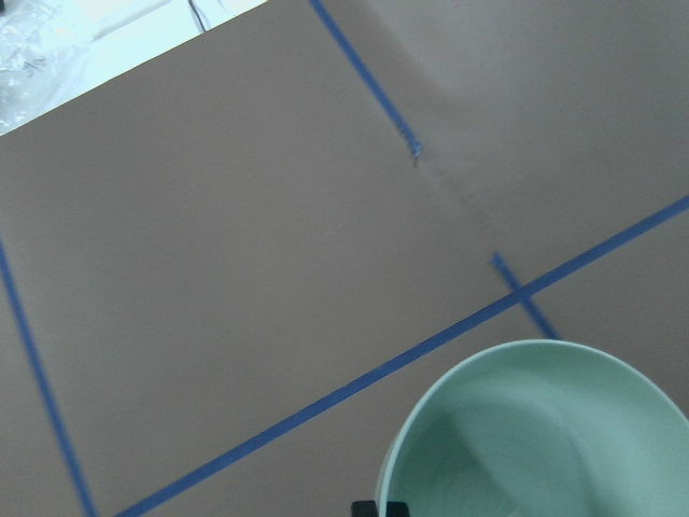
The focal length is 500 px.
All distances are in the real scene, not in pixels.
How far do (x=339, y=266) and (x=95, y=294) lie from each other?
0.745ft

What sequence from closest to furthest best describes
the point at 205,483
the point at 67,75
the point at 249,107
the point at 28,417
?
the point at 205,483, the point at 28,417, the point at 249,107, the point at 67,75

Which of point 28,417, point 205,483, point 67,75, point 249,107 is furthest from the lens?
point 67,75

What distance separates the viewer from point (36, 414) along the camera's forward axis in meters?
0.434

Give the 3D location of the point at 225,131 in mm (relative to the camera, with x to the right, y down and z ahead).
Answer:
(-118, -128, 494)

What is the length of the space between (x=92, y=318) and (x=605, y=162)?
1.576ft

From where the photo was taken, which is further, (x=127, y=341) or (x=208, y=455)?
(x=127, y=341)

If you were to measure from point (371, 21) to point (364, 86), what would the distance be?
78 mm

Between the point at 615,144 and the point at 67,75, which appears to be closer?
the point at 615,144

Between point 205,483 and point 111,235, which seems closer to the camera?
point 205,483

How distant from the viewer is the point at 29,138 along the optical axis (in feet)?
1.699

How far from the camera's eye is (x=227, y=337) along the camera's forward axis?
17.11 inches

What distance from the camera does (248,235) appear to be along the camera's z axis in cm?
46.0

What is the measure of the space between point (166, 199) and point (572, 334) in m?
0.381

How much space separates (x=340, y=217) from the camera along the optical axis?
1.494 feet

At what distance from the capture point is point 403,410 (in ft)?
1.317

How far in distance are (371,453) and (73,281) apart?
1.026 ft

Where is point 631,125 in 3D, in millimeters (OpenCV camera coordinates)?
(258, -123, 450)

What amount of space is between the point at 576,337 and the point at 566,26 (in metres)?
0.304

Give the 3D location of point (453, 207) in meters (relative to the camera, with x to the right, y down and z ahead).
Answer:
(0.097, -0.048, 0.446)

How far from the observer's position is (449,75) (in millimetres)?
485

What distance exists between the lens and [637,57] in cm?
46.9

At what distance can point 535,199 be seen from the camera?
17.31 inches
